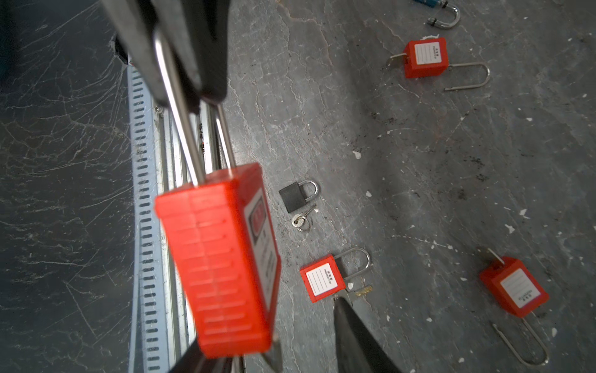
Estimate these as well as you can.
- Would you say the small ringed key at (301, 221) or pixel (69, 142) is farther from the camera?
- Pixel (69, 142)
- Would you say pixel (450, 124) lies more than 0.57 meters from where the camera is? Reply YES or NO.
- NO
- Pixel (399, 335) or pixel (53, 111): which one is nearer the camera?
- Pixel (399, 335)
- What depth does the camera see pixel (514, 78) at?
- 0.274 meters
